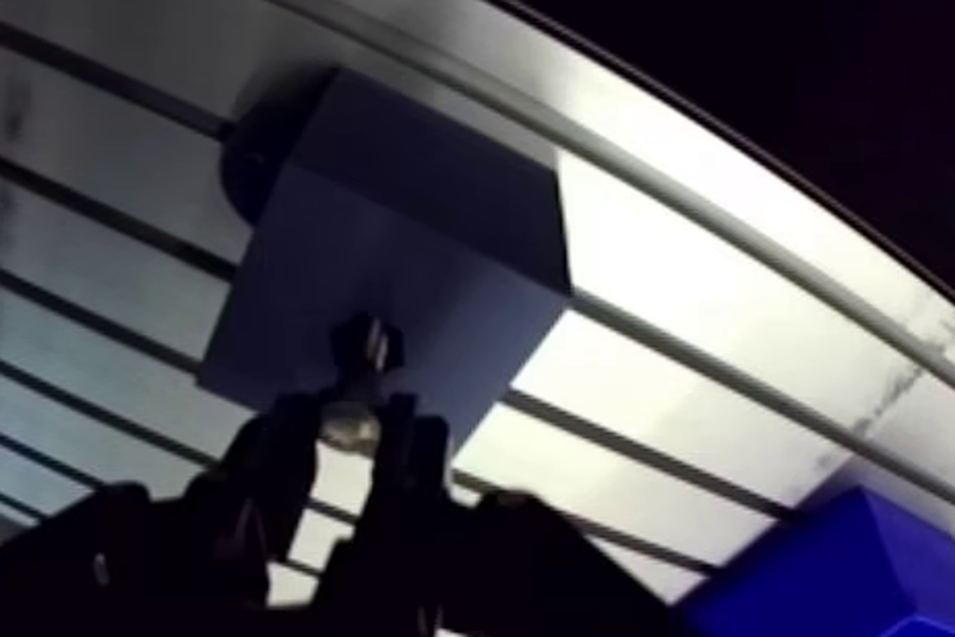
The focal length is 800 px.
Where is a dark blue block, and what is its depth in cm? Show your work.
Position in the image: (410, 211)
Edge pixels: (255, 233), (566, 278)
Size in the image = sqrt((566 - 255)**2 + (278 - 233)**2) = 314 px
True size ~ 7.5 cm
Distance from the camera = focal length * true size / size in the image = 800 * 7.5 / 314 = 19.1 cm
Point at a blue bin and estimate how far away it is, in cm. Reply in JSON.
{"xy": [840, 609], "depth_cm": 30.1}
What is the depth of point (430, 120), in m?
0.223
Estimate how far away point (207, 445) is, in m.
0.321
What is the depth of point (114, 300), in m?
0.276
